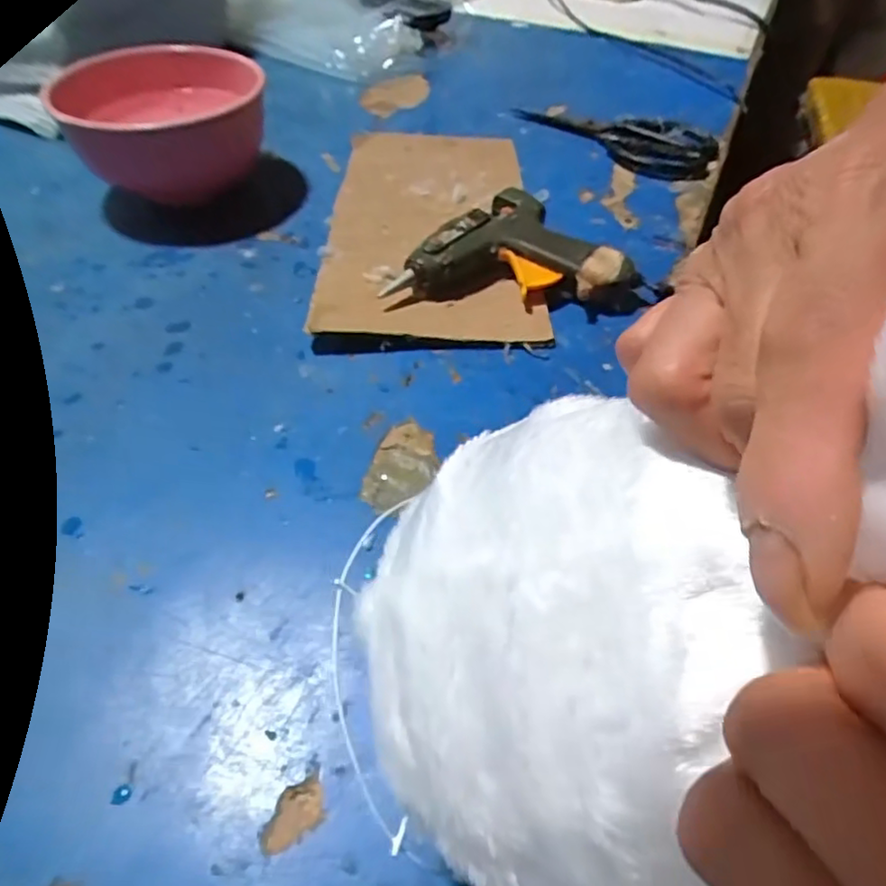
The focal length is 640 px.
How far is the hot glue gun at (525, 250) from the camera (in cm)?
41.9
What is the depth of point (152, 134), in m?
0.45
